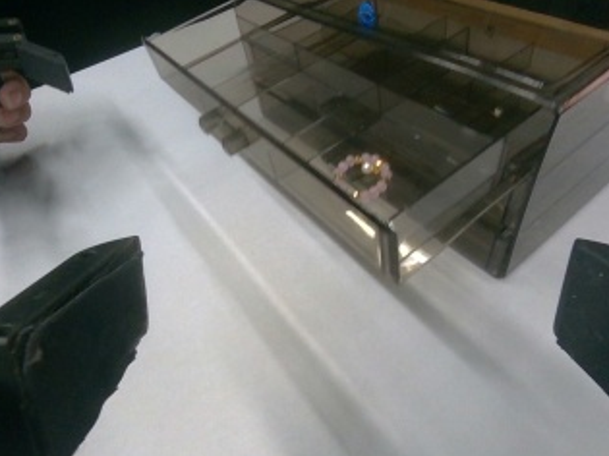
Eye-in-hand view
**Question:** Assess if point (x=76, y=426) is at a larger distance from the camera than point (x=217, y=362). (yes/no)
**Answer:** no

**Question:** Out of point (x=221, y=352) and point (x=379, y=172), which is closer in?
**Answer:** point (x=221, y=352)

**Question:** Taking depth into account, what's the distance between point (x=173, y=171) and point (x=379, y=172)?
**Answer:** 16.5cm

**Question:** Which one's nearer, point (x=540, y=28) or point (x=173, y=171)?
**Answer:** point (x=540, y=28)

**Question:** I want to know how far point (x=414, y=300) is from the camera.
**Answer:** 22.3cm

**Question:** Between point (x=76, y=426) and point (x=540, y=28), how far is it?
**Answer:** 29.7cm

